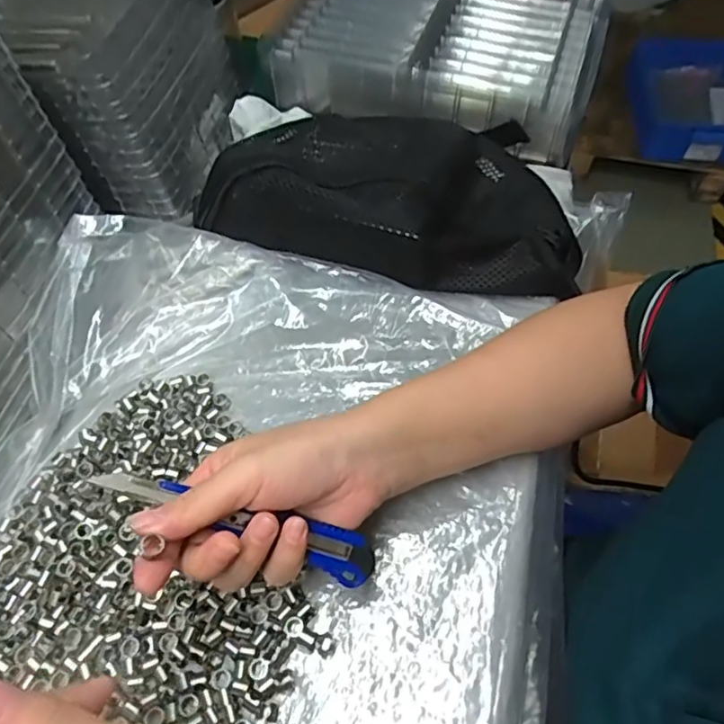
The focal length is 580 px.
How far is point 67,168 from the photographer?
0.39 m

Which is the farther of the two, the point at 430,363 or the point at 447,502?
the point at 430,363

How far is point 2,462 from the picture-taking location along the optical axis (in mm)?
360

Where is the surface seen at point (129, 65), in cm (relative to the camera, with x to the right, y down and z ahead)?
(-15.8, -20.2, 39.3)

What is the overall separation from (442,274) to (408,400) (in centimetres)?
14.1

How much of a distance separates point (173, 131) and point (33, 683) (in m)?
0.37

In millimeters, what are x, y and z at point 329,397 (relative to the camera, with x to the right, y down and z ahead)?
(-22, 25, 395)

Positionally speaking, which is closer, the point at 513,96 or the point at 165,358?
the point at 165,358

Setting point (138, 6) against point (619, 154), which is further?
point (619, 154)

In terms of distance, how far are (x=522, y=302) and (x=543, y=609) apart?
0.720 feet

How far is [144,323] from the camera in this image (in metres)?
0.42

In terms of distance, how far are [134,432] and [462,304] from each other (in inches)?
9.70

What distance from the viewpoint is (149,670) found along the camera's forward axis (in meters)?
0.30

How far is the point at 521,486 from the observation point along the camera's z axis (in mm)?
355

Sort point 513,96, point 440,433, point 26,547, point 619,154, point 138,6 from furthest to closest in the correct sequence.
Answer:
point 619,154 → point 513,96 → point 138,6 → point 26,547 → point 440,433

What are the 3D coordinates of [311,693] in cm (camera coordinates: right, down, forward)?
(-2.6, 17.4, 30.1)

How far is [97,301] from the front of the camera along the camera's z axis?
0.45 m

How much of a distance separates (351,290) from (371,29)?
25.9 cm

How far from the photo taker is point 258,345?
1.361ft

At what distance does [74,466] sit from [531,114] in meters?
0.43

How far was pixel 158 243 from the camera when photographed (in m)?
0.44

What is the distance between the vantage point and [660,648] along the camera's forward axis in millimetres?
245

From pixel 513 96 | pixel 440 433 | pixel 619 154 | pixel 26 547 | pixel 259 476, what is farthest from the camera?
pixel 619 154
